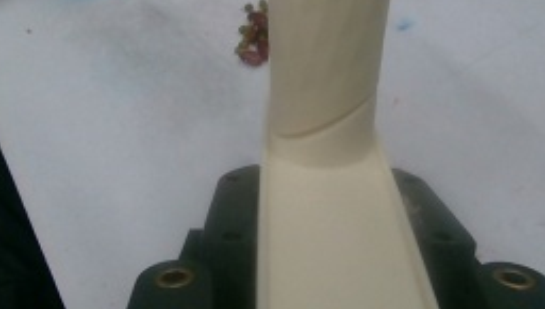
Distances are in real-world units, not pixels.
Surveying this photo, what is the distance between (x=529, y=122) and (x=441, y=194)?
6.3 cm

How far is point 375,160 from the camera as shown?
0.323 feet

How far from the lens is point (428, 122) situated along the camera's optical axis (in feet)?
0.760

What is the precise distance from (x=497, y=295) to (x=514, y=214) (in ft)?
0.494

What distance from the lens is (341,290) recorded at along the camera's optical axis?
75 millimetres

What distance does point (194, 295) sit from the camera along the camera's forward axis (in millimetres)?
67

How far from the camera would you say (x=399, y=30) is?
0.900 feet

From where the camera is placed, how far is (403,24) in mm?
277

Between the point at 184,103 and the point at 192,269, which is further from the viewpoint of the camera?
the point at 184,103

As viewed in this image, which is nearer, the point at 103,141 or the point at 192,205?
the point at 192,205

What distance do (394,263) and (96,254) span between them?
164mm

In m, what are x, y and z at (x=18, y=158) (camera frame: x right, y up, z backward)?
(-0.133, -0.003, -0.244)

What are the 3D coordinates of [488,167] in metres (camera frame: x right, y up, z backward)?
(0.100, -0.006, -0.213)

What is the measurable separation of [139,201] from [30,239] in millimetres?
113

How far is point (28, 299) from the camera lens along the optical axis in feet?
0.849

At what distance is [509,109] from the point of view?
9.13 inches

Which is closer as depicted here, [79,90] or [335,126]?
[335,126]

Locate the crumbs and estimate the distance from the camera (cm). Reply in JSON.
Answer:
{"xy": [252, 35], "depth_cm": 28.0}

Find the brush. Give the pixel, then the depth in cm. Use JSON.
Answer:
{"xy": [331, 288], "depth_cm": 7.5}
